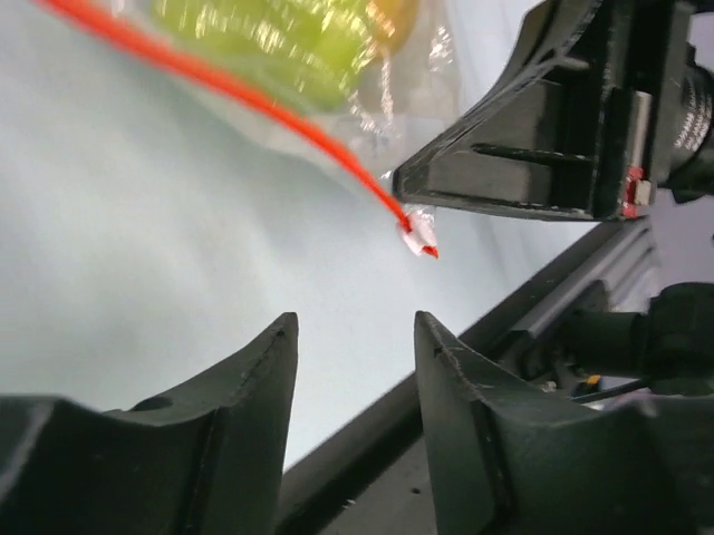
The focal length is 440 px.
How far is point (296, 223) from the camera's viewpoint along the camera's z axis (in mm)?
239

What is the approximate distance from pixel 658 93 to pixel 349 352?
0.637ft

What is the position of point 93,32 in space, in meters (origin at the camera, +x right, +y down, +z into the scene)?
(-0.112, -0.096, 0.179)

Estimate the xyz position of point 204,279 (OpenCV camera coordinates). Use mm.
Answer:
(-74, 8, 202)

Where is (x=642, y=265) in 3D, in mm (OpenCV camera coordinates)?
(406, 6, 613)

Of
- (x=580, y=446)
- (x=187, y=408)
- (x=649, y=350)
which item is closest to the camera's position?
(x=580, y=446)

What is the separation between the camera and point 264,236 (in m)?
0.226

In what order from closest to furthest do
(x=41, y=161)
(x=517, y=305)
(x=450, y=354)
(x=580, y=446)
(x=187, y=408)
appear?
(x=580, y=446), (x=187, y=408), (x=450, y=354), (x=41, y=161), (x=517, y=305)

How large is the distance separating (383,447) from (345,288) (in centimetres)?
11.2

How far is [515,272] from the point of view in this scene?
1.317ft

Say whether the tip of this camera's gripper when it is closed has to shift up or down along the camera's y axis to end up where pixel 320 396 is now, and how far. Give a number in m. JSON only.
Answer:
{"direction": "down", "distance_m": 0.058}

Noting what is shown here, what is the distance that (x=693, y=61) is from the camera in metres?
0.169

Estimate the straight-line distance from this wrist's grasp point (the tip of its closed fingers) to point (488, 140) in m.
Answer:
0.084

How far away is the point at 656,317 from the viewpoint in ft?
1.202

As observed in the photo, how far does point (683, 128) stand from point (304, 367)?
204 mm

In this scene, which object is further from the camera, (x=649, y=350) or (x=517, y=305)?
(x=517, y=305)

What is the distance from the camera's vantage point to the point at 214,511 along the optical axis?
0.220ft

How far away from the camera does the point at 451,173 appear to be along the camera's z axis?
16.3 cm

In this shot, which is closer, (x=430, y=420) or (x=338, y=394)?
(x=430, y=420)

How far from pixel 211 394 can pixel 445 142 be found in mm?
125

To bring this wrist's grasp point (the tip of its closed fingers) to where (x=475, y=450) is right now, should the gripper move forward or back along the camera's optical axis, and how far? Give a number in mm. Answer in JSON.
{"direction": "back", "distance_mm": 77}

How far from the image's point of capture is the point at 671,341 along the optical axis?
34.2cm

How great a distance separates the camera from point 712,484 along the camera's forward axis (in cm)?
2.9

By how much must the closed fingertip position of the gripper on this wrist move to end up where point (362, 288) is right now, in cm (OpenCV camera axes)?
(0.3, -0.2, 12.0)

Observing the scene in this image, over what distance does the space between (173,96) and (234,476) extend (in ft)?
0.595

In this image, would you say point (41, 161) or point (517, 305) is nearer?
point (41, 161)

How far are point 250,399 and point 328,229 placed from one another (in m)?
0.176
